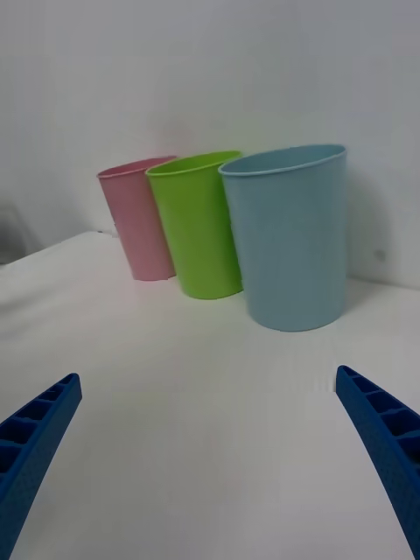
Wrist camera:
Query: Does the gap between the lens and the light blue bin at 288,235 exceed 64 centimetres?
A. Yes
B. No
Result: B.
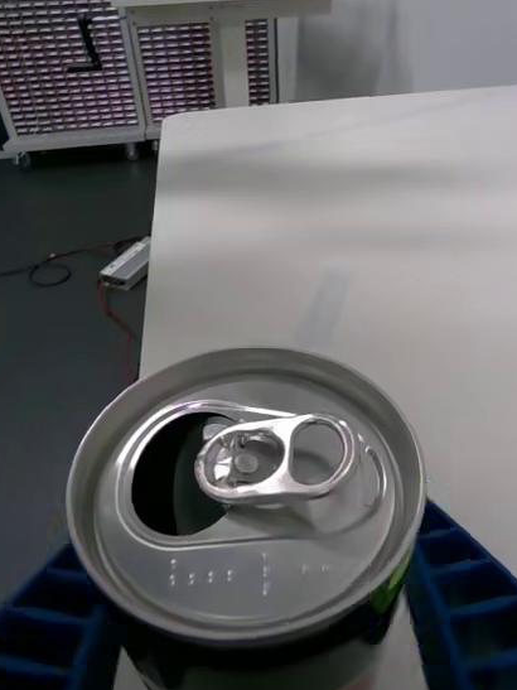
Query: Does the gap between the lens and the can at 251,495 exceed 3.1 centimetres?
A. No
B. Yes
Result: B.
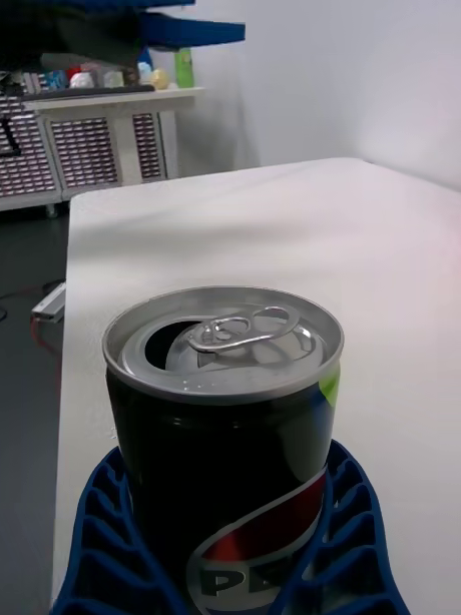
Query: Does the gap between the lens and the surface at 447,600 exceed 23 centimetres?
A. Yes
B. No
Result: B.
